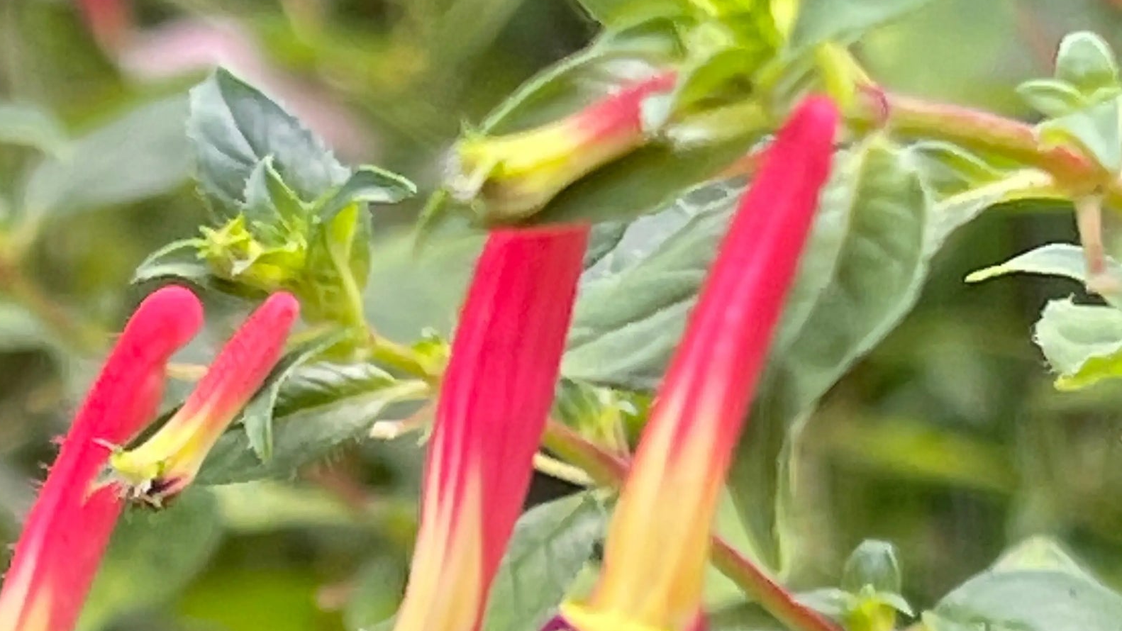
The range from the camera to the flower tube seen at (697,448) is 12.1 centimeters.
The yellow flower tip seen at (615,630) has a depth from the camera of 12.0 centimeters.
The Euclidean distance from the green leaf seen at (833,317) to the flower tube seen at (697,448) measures 1.1 centimeters.
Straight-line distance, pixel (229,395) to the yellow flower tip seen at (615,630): 2.3 centimeters.
